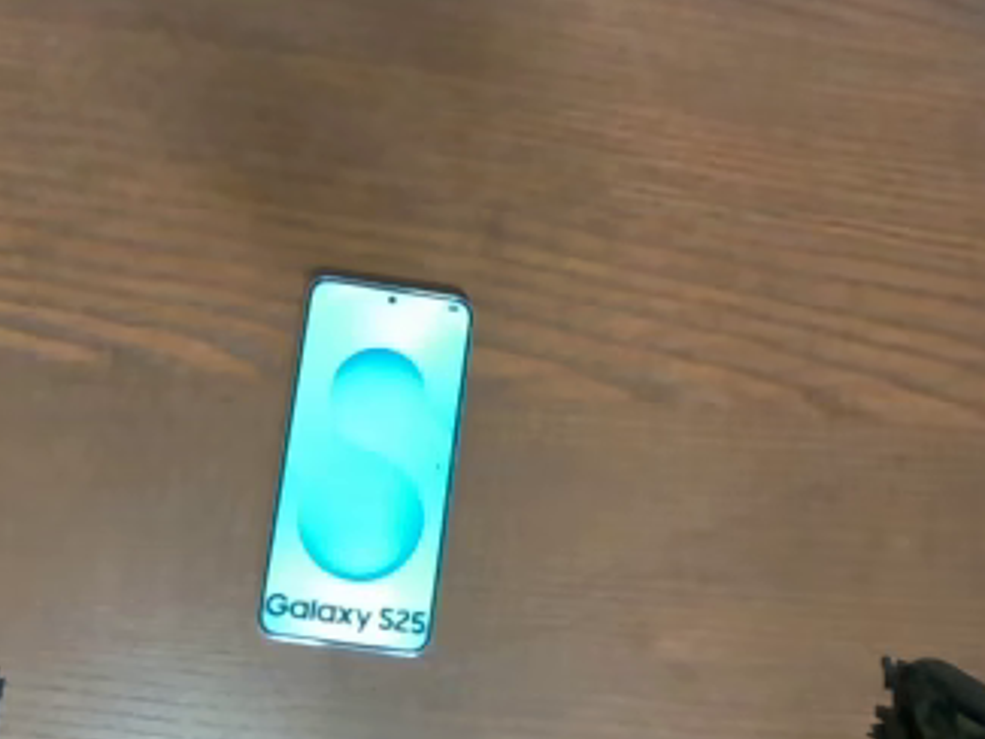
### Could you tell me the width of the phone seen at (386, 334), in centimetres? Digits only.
6.6

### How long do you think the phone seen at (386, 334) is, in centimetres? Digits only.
14.5

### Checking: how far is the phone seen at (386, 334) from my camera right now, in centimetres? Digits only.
40.7

